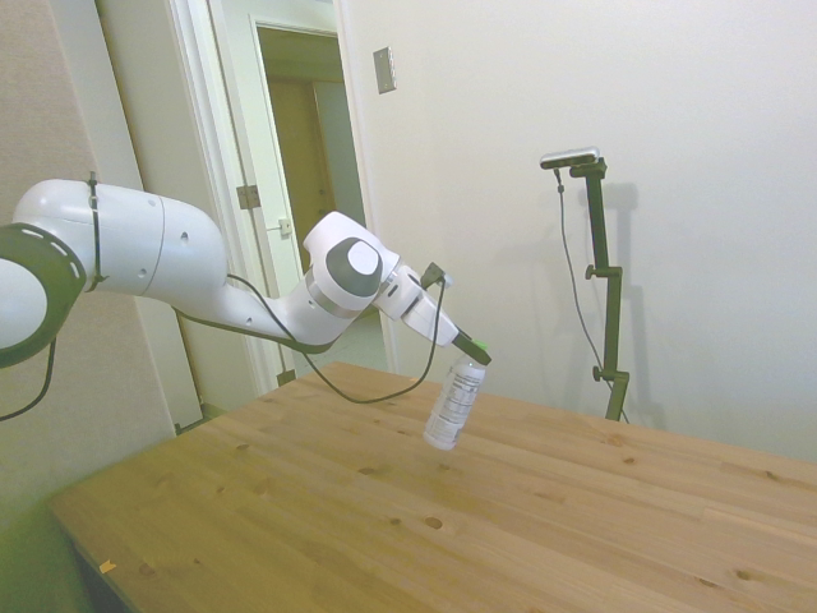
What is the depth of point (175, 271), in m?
0.51
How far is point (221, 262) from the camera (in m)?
0.54
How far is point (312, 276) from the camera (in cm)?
69.0
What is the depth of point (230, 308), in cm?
62.4
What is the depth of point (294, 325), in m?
0.71
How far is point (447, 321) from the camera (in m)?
0.73
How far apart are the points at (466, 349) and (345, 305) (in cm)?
23.4
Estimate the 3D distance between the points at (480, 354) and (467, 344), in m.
0.03
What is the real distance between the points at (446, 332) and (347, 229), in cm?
21.0
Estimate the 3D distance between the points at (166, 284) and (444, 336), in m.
0.38
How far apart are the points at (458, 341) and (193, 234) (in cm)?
43.9
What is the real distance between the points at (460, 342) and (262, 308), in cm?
31.2
